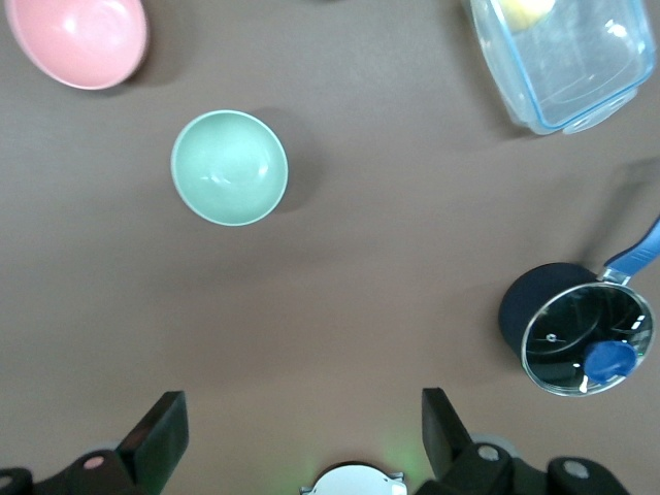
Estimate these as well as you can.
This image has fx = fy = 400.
smooth green bowl pixel:
(229, 166)
